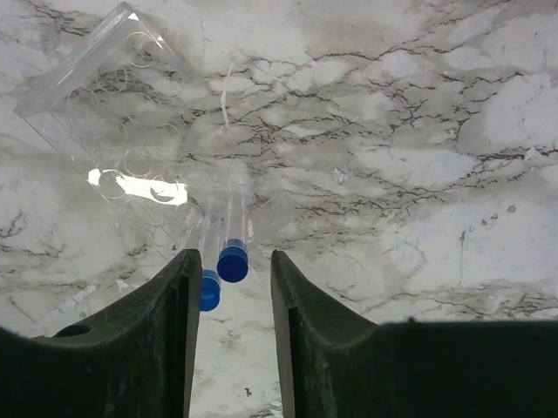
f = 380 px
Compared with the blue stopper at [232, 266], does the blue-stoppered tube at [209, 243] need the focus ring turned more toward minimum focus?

no

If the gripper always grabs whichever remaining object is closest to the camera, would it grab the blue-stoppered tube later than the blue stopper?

yes

